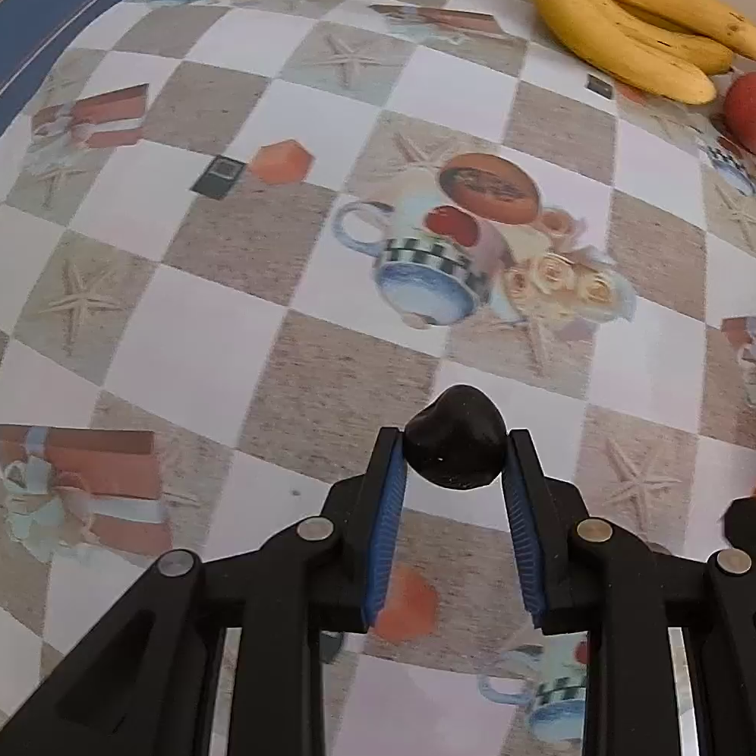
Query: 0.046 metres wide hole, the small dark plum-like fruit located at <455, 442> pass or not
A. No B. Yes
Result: B.
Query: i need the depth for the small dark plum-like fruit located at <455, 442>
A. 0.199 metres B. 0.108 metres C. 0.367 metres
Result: B.
